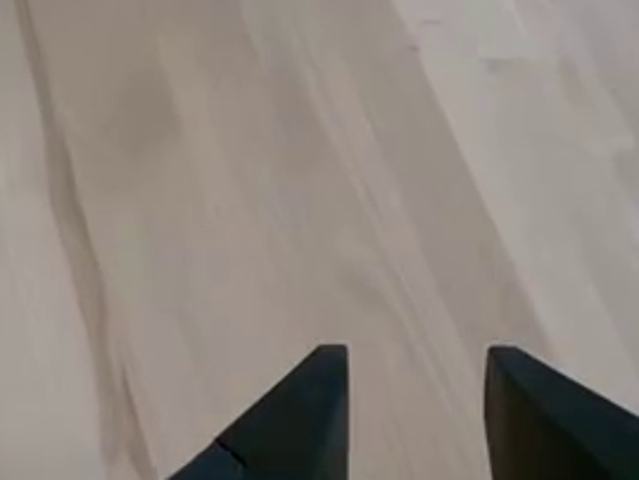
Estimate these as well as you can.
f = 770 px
Operator: I'm trying to figure out if the spot at pixel column 357, row 53 or the spot at pixel column 381, row 433 is closer to the camera. Which?
Robot: the spot at pixel column 381, row 433
Operator: I'm trying to figure out if the spot at pixel column 195, row 424 or the spot at pixel column 514, row 198 is closer to the camera. Which?
Robot: the spot at pixel column 195, row 424
Operator: I'm trying to figure out if the spot at pixel column 540, row 34 or the spot at pixel column 367, row 136 is closer to the camera. Which?
Robot: the spot at pixel column 367, row 136
Operator: Work out how far the spot at pixel column 283, row 419 is from the camera's viewpoint.
Robot: 7.9 centimetres
